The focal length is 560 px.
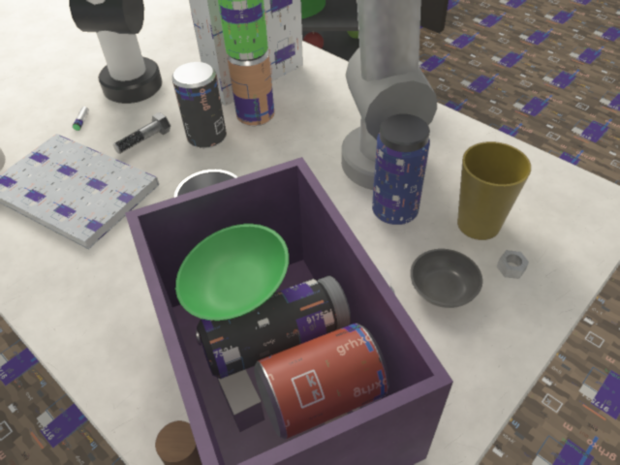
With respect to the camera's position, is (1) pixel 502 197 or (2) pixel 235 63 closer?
(1) pixel 502 197

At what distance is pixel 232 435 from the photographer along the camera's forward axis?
58.5 cm

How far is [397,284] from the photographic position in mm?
711

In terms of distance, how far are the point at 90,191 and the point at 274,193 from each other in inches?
13.42

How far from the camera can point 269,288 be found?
1.789 feet

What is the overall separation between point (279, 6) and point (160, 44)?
0.314 metres

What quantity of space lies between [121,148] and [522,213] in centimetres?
61.6

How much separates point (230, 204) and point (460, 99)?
2053 millimetres

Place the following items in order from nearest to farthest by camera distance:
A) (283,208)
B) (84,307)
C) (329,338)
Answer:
(329,338) → (283,208) → (84,307)

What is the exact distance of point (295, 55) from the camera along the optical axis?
3.376 feet

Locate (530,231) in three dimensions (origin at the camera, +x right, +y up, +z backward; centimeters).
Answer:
(30.3, 0.2, -76.4)

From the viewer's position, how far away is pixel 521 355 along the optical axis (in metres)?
0.640

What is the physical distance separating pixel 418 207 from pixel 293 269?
0.650 feet

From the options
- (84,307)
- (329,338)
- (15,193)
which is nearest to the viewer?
(329,338)

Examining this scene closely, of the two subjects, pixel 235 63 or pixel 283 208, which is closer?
pixel 283 208

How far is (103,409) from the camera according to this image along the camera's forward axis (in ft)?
2.006

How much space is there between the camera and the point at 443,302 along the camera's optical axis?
68.4cm

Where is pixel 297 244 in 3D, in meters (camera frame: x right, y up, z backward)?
(-0.016, -0.016, -0.711)

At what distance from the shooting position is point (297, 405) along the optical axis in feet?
1.577

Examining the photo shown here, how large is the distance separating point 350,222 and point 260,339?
0.300m

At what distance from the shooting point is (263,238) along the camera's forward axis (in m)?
0.579

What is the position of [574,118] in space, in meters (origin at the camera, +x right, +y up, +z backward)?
(1.110, 0.477, -2.327)
